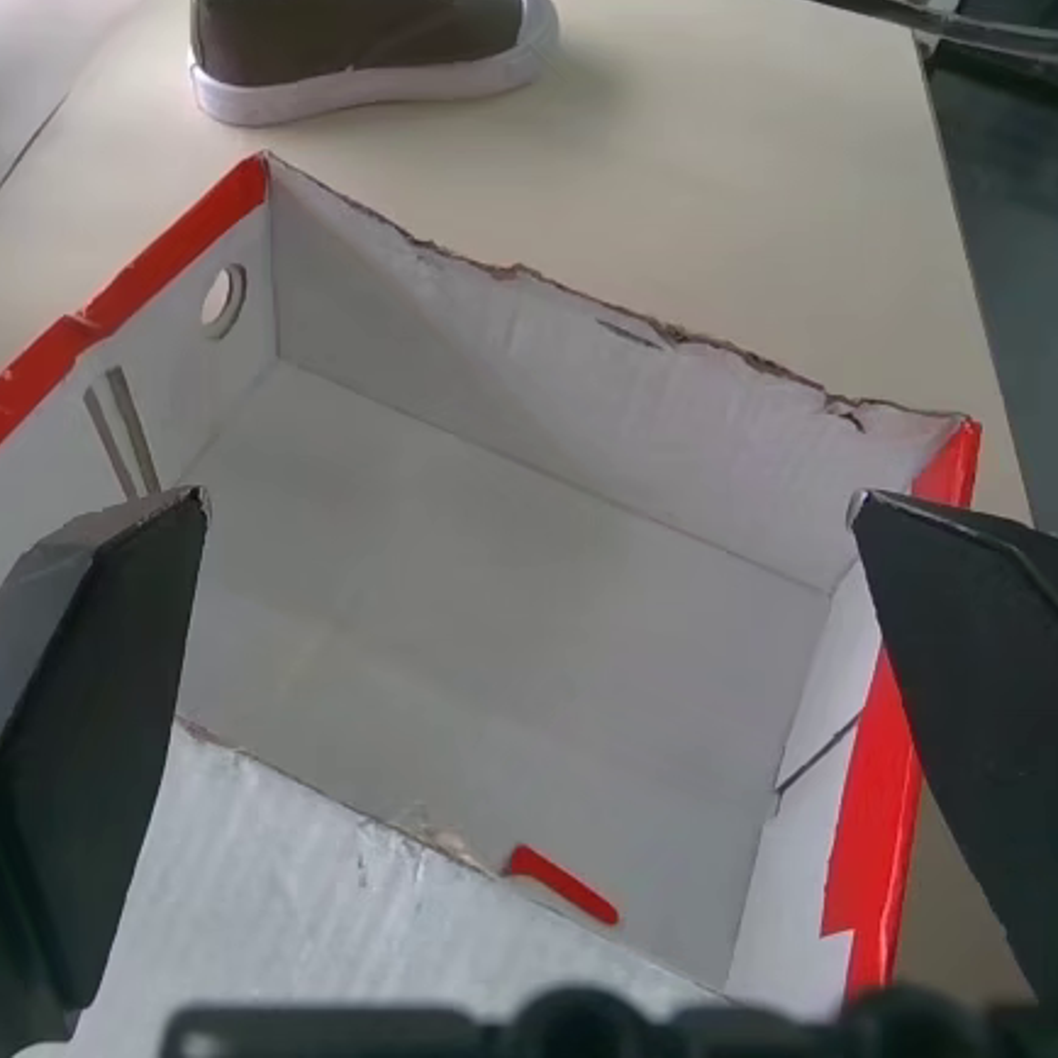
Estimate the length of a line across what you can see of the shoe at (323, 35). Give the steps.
Actual span ≈ 15.3 cm
Endpoints: (194, 41), (557, 26)
Span in pixels = √((557 - 194)² + (41 - 26)²) = 363 px
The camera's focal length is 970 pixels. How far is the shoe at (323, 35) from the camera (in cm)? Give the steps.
Depth = focal length × actual span / span in pixels = 970 × 15.3 / 363 = 40.9 cm
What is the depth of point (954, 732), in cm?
8.4
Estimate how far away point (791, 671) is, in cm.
25.5
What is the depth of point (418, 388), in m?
0.28
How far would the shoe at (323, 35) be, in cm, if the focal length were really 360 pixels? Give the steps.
Depth = focal length × actual span / span in pixels = 360 × 15.3 / 363 = 15.2 cm
